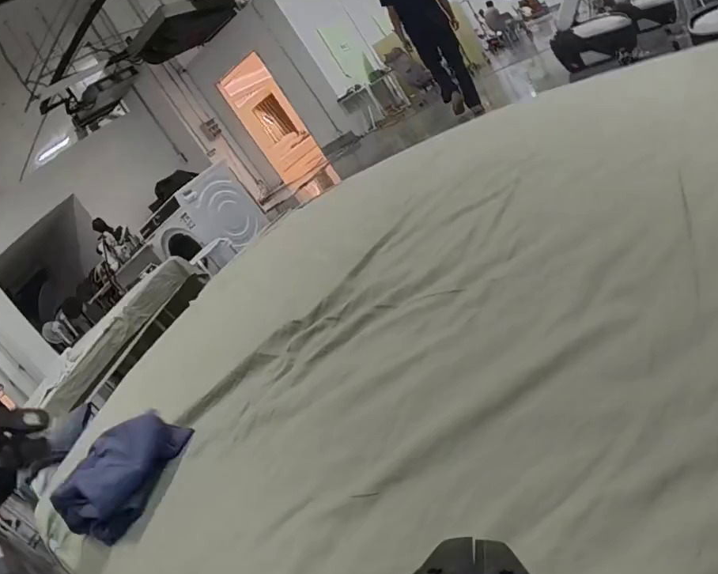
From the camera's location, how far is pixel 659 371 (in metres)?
0.20

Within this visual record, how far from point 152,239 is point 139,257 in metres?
0.24

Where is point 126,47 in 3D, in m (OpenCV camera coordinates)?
(-4.066, -4.038, 6.469)

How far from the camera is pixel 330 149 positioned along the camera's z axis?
7900 mm

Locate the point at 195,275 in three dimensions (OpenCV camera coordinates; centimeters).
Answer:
(-86.4, -7.8, 231.8)

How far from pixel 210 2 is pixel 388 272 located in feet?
26.39

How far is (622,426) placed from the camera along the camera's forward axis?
18.5cm

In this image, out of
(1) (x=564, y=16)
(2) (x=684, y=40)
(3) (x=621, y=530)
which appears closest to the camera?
(3) (x=621, y=530)

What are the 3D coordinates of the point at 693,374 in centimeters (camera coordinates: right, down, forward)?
(16.8, 4.0, 18.1)

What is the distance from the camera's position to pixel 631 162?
0.40 metres

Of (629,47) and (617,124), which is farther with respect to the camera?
(629,47)

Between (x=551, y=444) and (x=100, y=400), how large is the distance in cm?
202.6

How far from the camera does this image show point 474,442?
9.43 inches

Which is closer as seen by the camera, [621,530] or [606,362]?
[621,530]

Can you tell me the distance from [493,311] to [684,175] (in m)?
0.23

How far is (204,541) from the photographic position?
0.32 m

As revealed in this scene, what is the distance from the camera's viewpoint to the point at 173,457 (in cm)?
48.8

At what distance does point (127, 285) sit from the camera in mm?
3390

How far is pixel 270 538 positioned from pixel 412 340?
0.627 feet

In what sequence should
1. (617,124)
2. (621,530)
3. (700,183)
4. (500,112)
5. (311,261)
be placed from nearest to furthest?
(621,530) < (700,183) < (617,124) < (311,261) < (500,112)

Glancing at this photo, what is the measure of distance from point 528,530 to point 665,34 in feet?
14.93

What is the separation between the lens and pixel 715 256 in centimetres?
23.1

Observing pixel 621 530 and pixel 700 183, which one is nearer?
pixel 621 530
